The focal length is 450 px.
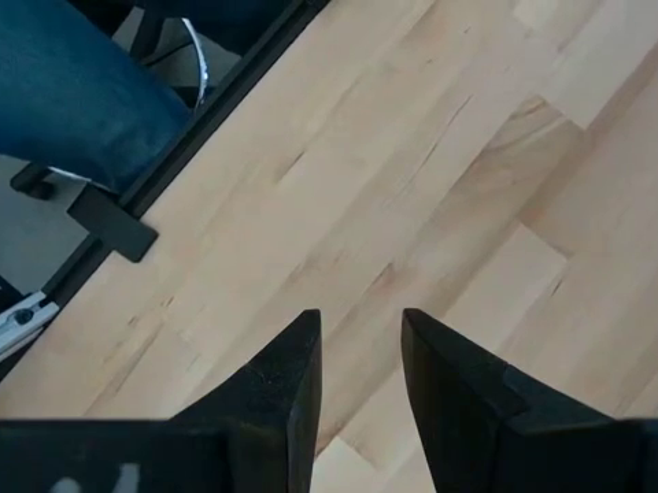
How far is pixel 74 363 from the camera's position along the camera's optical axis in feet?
0.98

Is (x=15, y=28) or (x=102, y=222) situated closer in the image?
(x=102, y=222)

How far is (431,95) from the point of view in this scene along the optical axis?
31.1 cm

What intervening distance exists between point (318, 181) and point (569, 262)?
0.591 ft

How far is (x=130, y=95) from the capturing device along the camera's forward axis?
51.1 centimetres

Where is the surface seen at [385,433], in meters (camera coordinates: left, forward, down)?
(-0.038, 0.298, 0.125)

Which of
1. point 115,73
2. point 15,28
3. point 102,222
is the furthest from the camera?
point 115,73

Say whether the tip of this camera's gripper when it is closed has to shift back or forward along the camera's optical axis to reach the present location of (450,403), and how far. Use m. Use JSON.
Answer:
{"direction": "back", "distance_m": 0.033}

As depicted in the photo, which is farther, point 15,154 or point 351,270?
point 15,154

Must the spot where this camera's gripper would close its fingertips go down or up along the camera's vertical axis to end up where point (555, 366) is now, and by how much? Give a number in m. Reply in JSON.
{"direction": "down", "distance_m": 0.062}

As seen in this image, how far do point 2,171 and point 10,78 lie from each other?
711mm

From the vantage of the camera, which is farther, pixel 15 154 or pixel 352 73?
pixel 15 154

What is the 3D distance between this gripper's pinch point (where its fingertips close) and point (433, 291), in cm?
20.4

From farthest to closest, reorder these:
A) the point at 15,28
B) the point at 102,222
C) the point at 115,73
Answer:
the point at 115,73
the point at 15,28
the point at 102,222

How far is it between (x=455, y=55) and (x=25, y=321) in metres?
0.34

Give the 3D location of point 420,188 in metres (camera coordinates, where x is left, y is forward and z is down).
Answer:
(-0.062, 0.307, -0.040)

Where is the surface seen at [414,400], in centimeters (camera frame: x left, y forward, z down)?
(-1.8, 9.6, 3.3)

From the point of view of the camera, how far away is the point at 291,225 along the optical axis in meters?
0.30

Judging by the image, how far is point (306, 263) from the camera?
0.998ft

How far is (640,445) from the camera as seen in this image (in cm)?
3.7

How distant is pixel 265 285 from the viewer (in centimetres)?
30.3

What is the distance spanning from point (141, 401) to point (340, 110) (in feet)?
0.79

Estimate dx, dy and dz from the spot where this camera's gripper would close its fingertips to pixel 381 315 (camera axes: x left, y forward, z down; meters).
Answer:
(-0.026, 0.193, 0.028)

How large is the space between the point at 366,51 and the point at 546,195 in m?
0.16

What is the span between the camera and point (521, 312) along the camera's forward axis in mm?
303

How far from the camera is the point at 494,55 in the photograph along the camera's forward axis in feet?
1.02

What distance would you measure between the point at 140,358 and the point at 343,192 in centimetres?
17.8
